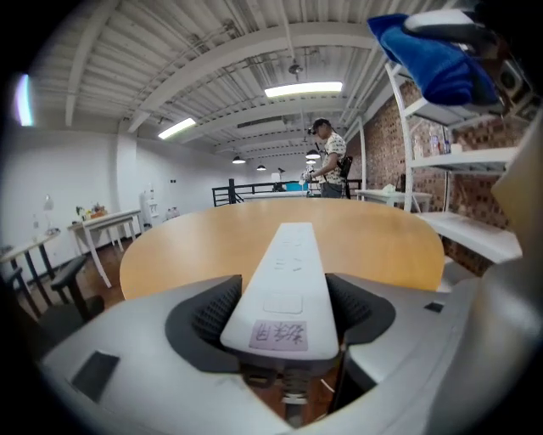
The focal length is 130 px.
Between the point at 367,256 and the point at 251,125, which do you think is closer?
the point at 367,256

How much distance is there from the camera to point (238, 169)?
193.52 inches

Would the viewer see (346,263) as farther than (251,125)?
No

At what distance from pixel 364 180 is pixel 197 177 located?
4.87 m

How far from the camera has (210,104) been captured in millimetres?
2126

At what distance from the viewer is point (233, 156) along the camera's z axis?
4.96 m

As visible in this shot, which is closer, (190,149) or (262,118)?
(262,118)

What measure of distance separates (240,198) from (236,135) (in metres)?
2.12

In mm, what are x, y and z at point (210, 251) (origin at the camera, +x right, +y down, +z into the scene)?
(-129, 70, 225)

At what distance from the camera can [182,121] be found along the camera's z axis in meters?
1.84

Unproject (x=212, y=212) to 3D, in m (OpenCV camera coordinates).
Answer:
(-0.330, -0.009, 0.604)

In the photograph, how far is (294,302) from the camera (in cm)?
6.6

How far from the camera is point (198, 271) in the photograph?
0.16 m

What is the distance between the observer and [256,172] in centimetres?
477.9

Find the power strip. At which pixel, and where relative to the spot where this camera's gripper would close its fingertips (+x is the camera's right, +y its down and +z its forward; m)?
(288, 273), offset (0.000, -0.008, -0.016)

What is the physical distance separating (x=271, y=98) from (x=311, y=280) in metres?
3.37

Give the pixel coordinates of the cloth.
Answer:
(437, 60)

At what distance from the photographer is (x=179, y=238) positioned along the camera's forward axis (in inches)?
11.21

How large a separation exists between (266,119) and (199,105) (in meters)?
1.66
